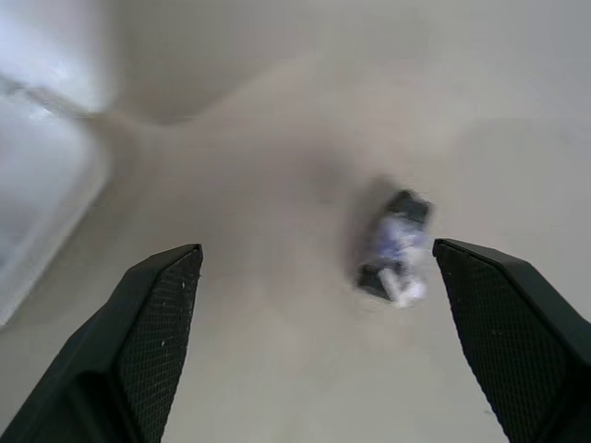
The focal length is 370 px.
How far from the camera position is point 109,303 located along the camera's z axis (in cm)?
6.6

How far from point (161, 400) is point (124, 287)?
2.3 centimetres

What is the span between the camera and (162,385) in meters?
0.07

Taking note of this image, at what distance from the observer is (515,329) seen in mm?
67

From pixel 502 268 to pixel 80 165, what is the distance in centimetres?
13.5

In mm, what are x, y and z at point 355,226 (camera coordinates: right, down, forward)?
(25, 2, 139)

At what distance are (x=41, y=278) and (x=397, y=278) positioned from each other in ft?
0.41

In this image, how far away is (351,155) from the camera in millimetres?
144

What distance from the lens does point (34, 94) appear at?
0.13 meters

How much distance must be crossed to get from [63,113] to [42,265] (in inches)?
2.16

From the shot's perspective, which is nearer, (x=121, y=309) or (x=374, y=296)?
(x=121, y=309)

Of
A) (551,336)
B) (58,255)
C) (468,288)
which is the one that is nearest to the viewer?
(551,336)

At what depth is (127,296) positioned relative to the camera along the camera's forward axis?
2.64 inches

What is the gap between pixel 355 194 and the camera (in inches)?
5.58

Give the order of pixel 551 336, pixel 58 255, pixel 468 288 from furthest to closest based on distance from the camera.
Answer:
pixel 58 255 → pixel 468 288 → pixel 551 336

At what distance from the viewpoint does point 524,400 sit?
6.5 centimetres

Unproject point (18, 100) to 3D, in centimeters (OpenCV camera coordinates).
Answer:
(-9.9, -4.4, 13.0)

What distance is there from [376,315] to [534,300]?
7.1 cm

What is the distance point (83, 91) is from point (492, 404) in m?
0.16

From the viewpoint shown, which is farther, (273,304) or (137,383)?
(273,304)

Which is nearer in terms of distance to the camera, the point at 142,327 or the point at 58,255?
the point at 142,327

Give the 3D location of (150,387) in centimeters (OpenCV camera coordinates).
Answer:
(-2.5, 3.0, 6.5)

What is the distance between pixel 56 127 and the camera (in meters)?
0.13
